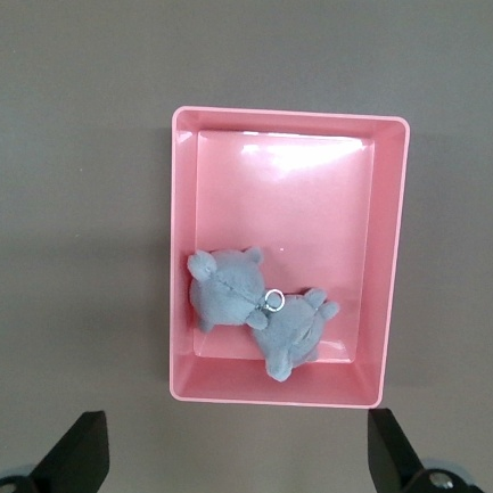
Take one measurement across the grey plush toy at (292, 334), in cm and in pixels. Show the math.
Physical size ≈ 10.5 cm
Opposite edges: (265, 363), (324, 303)
Size in pixels = √((324 − 265)² + (363 − 303)²) = 84 px
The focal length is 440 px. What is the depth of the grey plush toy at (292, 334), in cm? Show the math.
Depth = focal length × physical size ÷ size in pixels = 440 × 10.5 ÷ 84 = 55.0 cm
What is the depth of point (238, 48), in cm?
52.2
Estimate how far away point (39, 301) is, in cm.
57.9
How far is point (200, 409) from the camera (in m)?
0.605
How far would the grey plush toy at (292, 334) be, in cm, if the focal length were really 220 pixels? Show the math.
Depth = focal length × physical size ÷ size in pixels = 220 × 10.5 ÷ 84 = 27.5 cm
